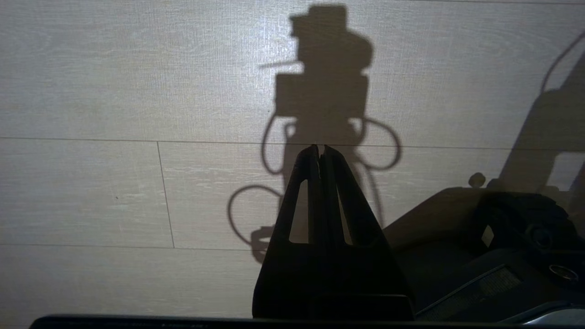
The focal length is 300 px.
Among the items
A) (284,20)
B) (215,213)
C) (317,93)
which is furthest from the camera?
(215,213)

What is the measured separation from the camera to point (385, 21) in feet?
1.255

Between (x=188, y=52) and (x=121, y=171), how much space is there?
0.710 ft

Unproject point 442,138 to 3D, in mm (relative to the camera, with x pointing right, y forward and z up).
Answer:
(225, 444, 45)

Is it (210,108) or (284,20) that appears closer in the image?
(284,20)

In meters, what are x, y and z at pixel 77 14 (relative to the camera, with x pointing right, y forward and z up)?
(-0.278, 0.380, 0.199)

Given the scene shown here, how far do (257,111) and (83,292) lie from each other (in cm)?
49.1

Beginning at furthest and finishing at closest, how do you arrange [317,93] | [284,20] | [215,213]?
[215,213] → [317,93] → [284,20]

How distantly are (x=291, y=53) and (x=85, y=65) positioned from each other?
0.284 meters

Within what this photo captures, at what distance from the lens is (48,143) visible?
44.9 centimetres

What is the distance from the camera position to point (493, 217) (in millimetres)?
422

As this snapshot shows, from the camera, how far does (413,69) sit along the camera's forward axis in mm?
406

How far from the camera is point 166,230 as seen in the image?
505 millimetres

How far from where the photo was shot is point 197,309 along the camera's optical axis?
1.878ft

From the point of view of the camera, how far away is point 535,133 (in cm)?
44.0

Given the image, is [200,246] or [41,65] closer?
[41,65]

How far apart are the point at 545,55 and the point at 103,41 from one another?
59.5 centimetres

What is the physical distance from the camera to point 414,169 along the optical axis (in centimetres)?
46.3

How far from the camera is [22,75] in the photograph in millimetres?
411

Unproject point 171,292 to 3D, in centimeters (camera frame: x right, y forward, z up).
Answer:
(-23.0, 55.8, -23.5)

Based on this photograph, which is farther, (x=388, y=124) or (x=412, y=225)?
(x=412, y=225)

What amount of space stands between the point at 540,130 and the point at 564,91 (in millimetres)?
58

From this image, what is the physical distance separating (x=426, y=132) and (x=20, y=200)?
2.169 ft
